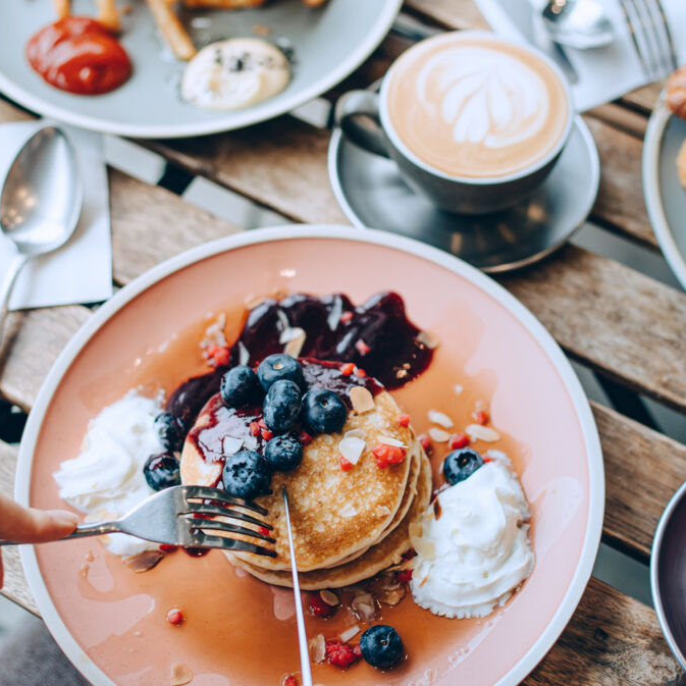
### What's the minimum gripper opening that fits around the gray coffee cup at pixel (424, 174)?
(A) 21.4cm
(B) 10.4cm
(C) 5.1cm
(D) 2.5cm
(B)

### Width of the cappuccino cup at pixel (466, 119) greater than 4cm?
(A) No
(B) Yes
(B)

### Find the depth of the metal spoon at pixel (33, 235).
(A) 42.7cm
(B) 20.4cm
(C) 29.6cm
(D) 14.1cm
(A)

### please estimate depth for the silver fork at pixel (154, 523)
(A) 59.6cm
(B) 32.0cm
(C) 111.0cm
(B)

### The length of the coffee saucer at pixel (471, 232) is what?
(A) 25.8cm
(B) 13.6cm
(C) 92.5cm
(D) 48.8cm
(B)

